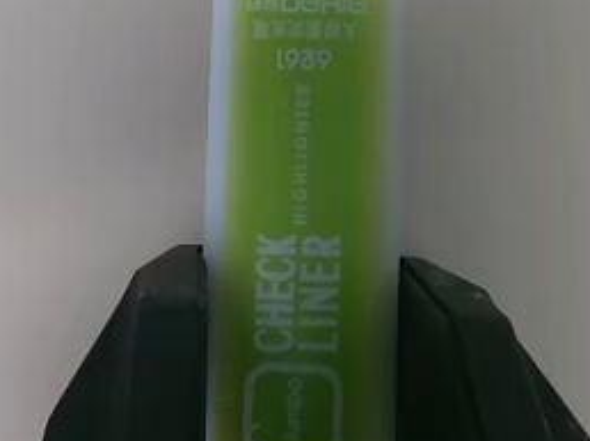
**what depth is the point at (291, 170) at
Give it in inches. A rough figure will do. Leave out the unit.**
4

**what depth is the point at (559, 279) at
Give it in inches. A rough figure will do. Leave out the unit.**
5

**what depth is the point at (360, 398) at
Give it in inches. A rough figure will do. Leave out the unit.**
4

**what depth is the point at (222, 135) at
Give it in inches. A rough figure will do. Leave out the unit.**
4

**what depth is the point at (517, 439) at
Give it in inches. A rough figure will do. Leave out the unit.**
3

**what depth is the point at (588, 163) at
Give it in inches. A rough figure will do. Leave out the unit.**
5

